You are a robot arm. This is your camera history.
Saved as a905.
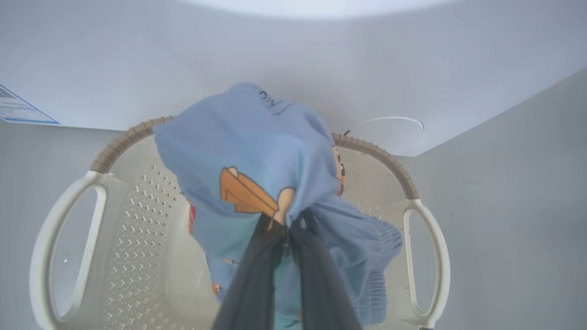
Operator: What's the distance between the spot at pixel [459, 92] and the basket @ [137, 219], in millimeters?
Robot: Around 349 millimeters.
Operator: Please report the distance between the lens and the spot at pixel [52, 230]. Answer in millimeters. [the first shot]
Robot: It's about 142 millimeters away.
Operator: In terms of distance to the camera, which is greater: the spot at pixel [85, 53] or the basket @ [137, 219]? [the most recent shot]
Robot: Farther: the basket @ [137, 219]
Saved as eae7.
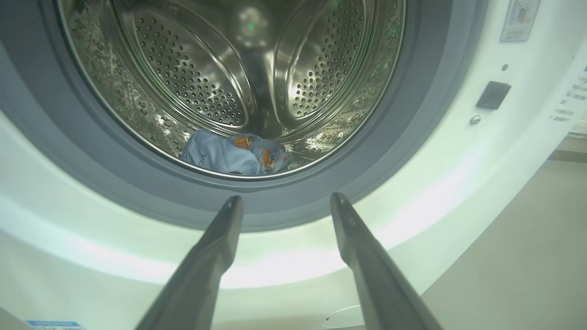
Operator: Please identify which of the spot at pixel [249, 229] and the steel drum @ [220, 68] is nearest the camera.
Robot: The nearer one is the spot at pixel [249, 229].
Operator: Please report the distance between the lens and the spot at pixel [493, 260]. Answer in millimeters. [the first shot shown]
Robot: 374 millimeters or so.
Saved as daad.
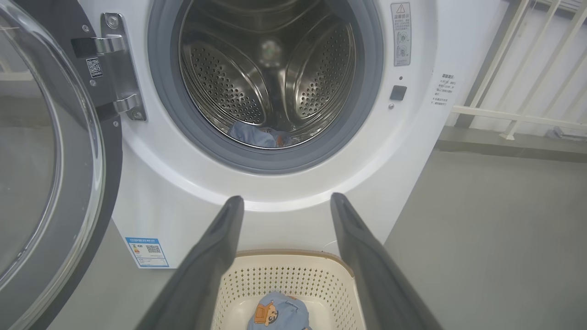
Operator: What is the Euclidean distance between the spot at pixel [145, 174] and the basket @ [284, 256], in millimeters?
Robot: Best guess: 302 millimeters.
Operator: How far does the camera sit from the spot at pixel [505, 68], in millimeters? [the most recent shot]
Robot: 1320 millimeters.
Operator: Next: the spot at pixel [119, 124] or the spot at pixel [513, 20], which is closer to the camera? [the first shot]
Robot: It's the spot at pixel [513, 20].
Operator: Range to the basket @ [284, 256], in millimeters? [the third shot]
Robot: Close to 473 millimeters.
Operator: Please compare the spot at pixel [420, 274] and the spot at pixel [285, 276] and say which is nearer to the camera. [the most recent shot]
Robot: I'd say the spot at pixel [285, 276].
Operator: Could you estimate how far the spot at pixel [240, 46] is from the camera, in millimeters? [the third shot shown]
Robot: Roughly 589 millimeters.
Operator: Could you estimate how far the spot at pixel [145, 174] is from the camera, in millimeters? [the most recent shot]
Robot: Estimated at 373 millimeters.
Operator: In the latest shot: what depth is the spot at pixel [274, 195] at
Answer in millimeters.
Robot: That's 445 millimeters.
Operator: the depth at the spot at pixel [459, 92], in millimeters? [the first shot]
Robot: 222 millimeters or so.
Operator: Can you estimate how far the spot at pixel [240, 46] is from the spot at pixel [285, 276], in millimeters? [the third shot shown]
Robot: Straight line: 589 millimeters.
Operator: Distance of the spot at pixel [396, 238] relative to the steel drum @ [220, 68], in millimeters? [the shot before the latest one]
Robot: It comes to 438 millimeters.
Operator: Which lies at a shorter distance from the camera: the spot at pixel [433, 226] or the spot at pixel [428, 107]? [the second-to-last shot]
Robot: The spot at pixel [428, 107] is closer.
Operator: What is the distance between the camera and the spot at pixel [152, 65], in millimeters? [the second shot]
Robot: 435 millimeters.
